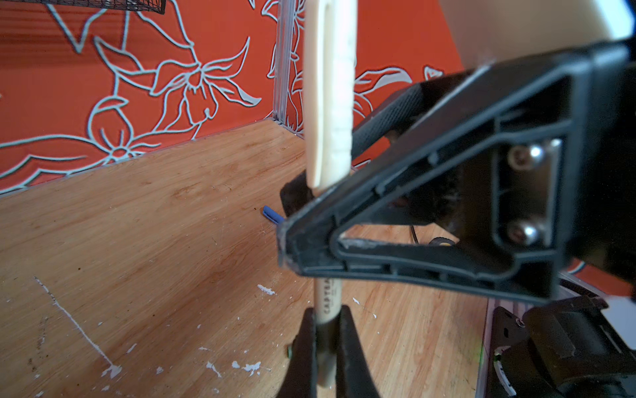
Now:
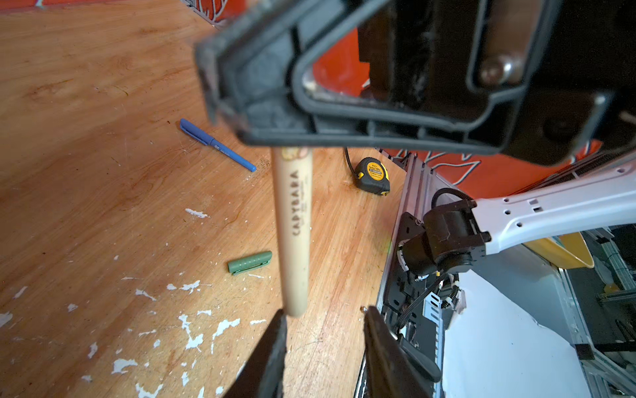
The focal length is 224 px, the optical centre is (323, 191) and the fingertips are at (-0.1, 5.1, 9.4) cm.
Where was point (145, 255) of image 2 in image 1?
[220, 327]
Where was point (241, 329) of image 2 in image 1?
out of view
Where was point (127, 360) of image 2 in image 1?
out of view
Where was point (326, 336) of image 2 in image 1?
out of view
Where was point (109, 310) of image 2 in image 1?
[183, 380]
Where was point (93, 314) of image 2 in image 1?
[172, 381]
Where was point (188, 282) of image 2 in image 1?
[250, 362]
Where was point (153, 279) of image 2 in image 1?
[222, 353]
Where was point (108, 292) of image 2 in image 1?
[186, 361]
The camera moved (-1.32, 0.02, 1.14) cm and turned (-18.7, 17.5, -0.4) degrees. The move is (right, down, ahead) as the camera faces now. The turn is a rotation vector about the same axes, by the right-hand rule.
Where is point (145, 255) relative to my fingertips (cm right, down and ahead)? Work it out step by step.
Match in image 1: (220, 327)
Lens distortion: small
Without the rotation = (220, 327) rotated by (18.7, -17.5, 0.4) degrees = (143, 256)
Parallax in x = 143 - 145 = -2 px, too small to triangulate
Estimated depth ≈ 26.2 cm
Right of the camera ≈ -20.9 cm
Down from the camera ≈ 7.1 cm
Offset = (right, down, depth) - fingertips = (-20.9, 7.1, 26.2) - (-0.1, 5.1, 9.4) = (-20.8, 2.0, 16.8) cm
Between the fingers? no
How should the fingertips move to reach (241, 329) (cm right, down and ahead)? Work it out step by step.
Match in image 1: out of view, so can't triangulate
Estimated depth ≈ 26.4 cm
Right of the camera ≈ -9.7 cm
Down from the camera ≈ 15.3 cm
Offset = (right, down, depth) - fingertips = (-9.7, 15.3, 26.4) - (-0.1, 5.1, 9.4) = (-9.6, 10.2, 17.0) cm
Between the fingers? no
